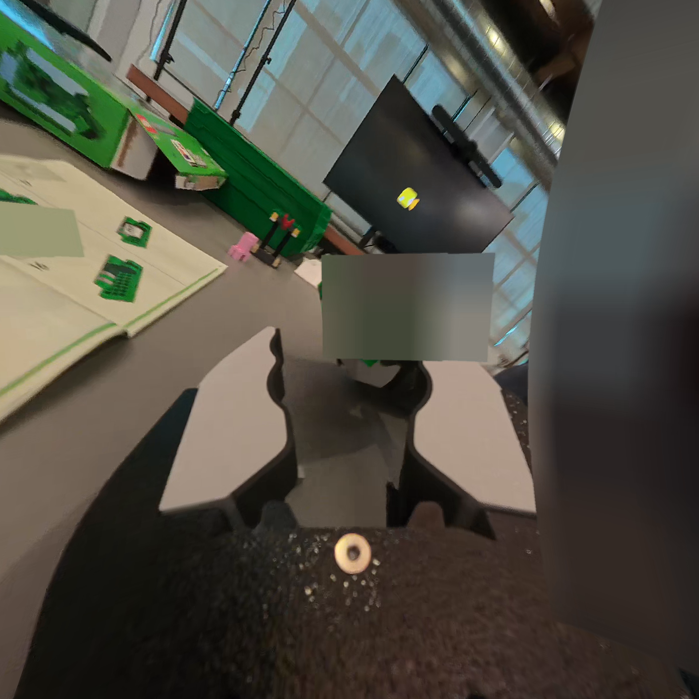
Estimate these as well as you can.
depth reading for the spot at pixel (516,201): 4.16 m
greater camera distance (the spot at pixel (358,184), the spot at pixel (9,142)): the spot at pixel (358,184)
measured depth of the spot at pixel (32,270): 0.17 m
